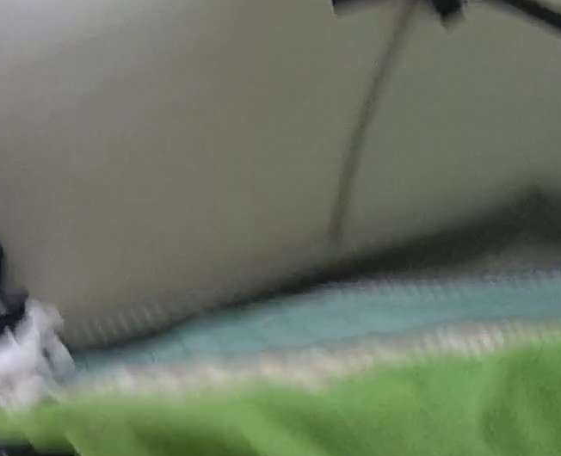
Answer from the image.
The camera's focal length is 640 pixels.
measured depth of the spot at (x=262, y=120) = 0.572 meters
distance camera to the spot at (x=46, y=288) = 0.678 meters
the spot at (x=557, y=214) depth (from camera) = 0.481 meters
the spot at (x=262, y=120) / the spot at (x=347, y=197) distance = 0.104 meters
